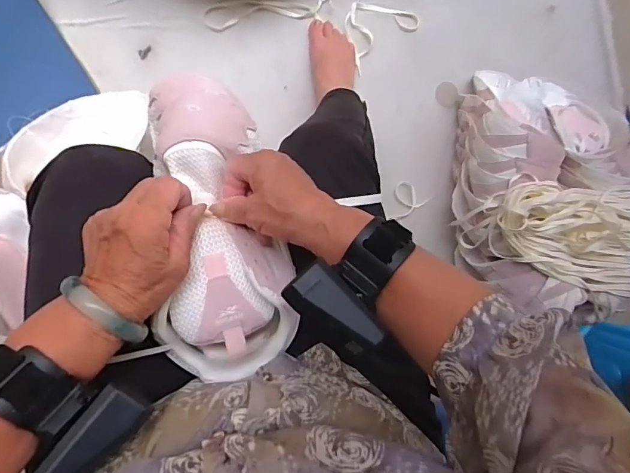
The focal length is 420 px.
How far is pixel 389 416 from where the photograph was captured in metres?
0.35

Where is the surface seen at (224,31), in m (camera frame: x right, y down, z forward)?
(-0.161, -0.369, 0.778)

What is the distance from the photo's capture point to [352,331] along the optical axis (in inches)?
10.55

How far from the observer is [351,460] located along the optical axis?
24.4 cm

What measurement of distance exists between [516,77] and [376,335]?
2.382 ft

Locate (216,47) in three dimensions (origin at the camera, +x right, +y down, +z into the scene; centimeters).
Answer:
(-17.6, -34.2, 78.3)

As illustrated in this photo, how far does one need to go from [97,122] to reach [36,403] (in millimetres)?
506

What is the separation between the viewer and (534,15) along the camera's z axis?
775mm

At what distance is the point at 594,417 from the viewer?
207 millimetres

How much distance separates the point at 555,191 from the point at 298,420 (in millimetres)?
546

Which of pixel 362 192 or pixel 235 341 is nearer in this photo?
pixel 235 341

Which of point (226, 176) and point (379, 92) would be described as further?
point (379, 92)

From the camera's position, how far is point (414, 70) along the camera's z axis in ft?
2.63

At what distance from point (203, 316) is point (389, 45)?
2.193 feet

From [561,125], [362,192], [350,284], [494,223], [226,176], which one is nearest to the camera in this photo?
[350,284]

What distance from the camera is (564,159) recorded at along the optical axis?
71.3cm

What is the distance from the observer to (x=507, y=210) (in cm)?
62.5

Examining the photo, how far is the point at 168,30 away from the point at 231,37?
0.351ft

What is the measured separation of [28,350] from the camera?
10.65 inches

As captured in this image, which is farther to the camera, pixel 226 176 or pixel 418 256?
pixel 226 176

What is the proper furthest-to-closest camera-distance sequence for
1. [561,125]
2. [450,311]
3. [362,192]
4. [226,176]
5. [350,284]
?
[561,125], [362,192], [226,176], [350,284], [450,311]

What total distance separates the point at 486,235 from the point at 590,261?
8.06 inches

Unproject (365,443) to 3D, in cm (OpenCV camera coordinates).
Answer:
(3.1, 12.6, 25.4)
